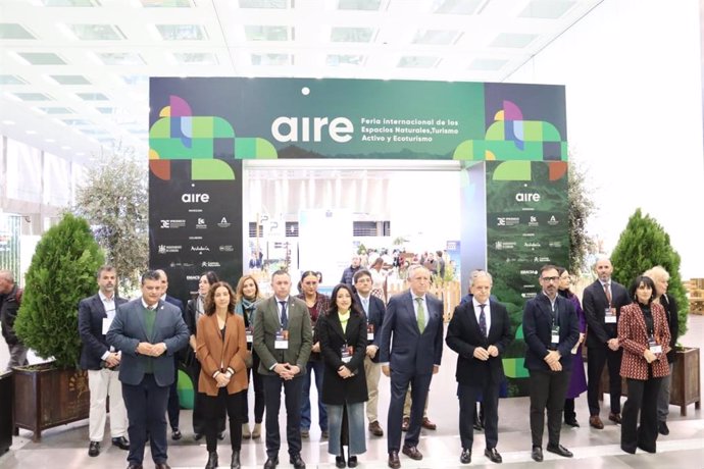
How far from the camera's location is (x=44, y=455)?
415cm

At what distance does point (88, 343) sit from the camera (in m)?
4.10

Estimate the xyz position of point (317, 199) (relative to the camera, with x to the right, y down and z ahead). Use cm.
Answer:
(-105, -108, 1581)

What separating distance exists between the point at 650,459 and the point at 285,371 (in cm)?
291

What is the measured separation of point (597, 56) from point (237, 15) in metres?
6.56

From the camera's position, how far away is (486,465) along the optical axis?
3910 mm

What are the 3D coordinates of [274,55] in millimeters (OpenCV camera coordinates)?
(-1645, -3824, 11039)

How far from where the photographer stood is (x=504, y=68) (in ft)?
39.7

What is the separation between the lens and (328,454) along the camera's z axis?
412 centimetres

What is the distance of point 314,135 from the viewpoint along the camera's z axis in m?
5.20

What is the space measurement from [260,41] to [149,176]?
6195 mm

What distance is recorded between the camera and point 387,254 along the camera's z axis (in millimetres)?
14656

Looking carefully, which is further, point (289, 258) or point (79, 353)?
point (289, 258)

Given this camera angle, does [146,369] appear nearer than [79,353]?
Yes

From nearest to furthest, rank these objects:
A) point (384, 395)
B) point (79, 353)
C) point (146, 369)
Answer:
point (146, 369) < point (79, 353) < point (384, 395)

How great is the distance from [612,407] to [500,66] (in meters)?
9.06

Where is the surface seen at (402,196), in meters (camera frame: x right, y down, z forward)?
(1.46, -1.11, 14.96)

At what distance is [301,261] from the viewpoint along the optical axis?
9.72 metres

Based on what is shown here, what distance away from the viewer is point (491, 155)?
212 inches

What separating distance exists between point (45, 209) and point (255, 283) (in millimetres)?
19294

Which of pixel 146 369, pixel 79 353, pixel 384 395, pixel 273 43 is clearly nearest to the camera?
pixel 146 369

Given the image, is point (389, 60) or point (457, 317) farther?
point (389, 60)

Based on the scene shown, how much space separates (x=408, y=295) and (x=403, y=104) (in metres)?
2.23
